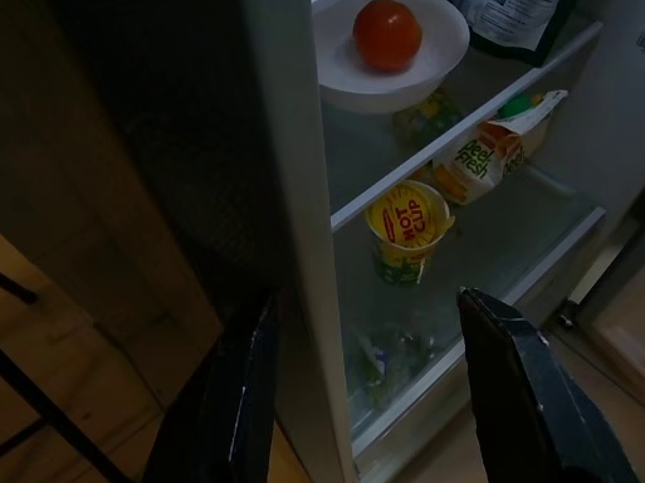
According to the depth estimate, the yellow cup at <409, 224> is 56.9 cm from the camera.
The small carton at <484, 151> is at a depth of 49.9 cm.
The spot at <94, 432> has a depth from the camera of 90.5 cm.
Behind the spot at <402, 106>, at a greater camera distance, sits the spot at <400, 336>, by 18.1 cm.
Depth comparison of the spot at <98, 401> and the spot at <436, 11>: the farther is the spot at <98, 401>.
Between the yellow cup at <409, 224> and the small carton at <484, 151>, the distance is 11.8 cm.
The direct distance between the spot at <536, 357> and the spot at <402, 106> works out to 38.6 cm.
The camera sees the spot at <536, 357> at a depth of 7.8 cm.
